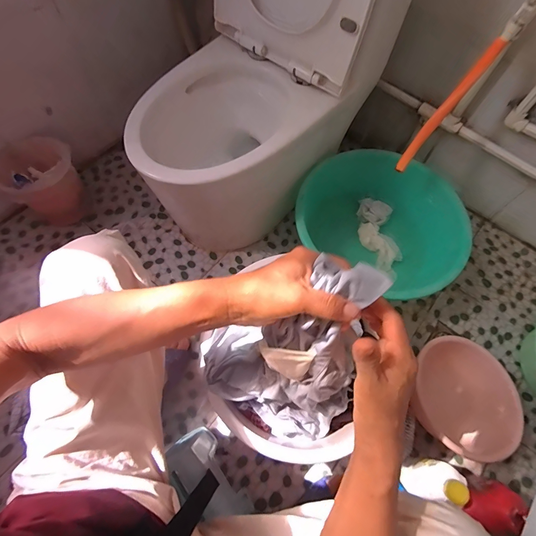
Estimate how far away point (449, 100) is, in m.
0.731
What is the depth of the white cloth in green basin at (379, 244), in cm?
100.5
